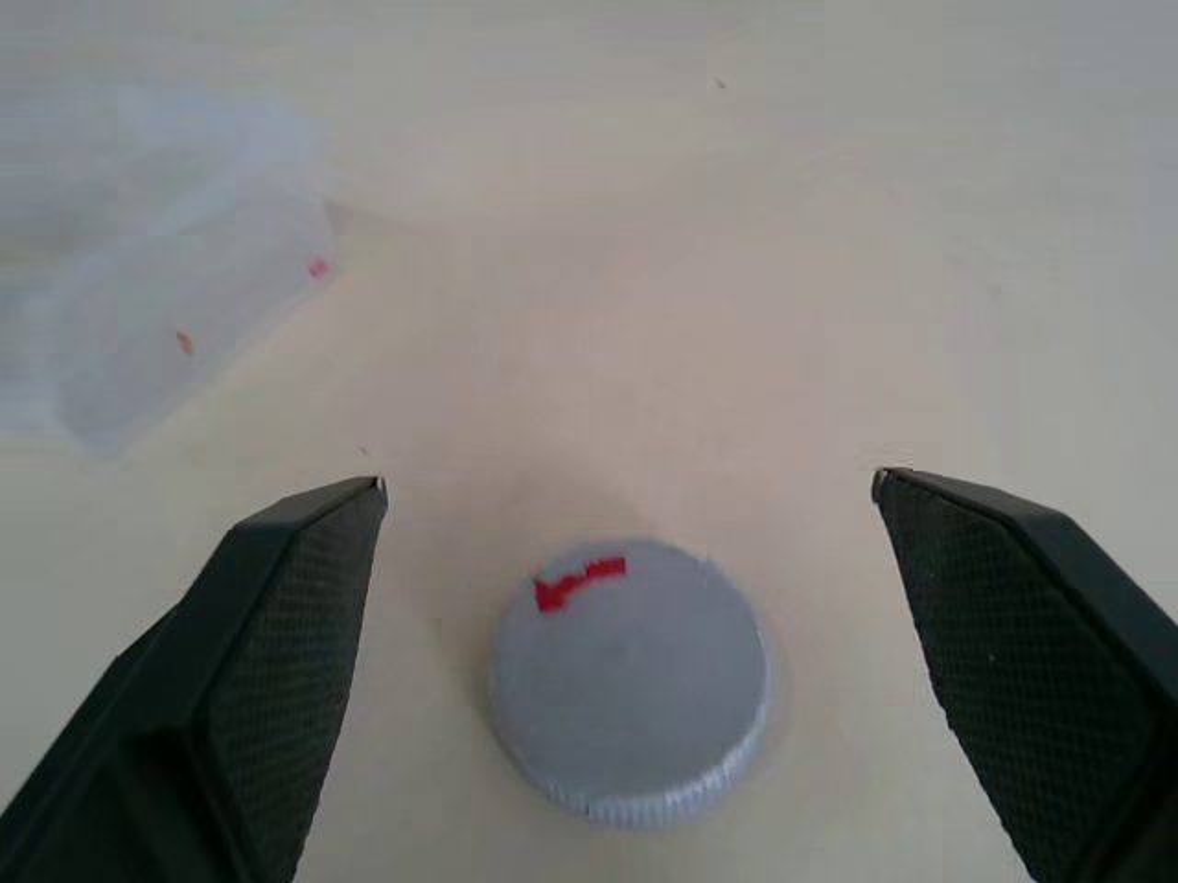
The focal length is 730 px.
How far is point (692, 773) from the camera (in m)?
0.12
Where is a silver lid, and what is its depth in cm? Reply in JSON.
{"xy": [630, 705], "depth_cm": 12.9}
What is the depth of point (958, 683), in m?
0.08
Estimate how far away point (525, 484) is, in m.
0.17
